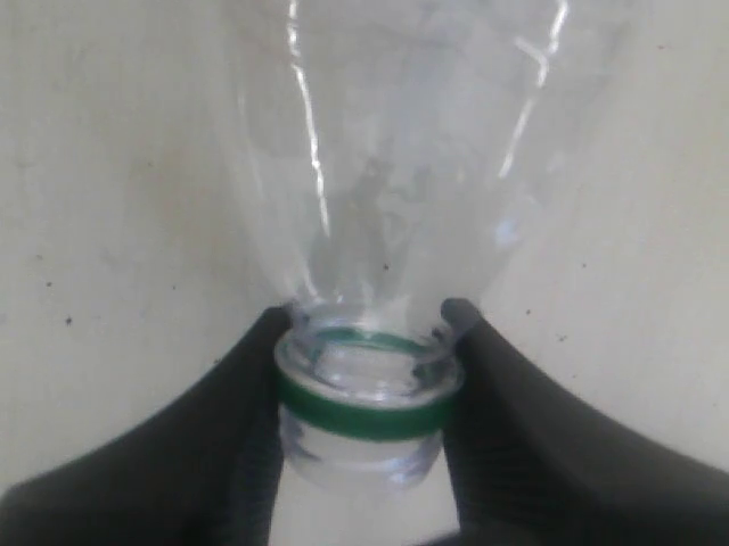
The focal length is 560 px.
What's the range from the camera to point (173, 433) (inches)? 2.9 in.
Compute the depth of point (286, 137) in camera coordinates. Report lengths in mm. 120 mm.
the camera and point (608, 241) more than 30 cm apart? No.
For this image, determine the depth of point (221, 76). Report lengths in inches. 4.5 in.
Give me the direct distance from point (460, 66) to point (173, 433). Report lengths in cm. 8.9 cm.
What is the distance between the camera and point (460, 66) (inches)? 4.6 in.
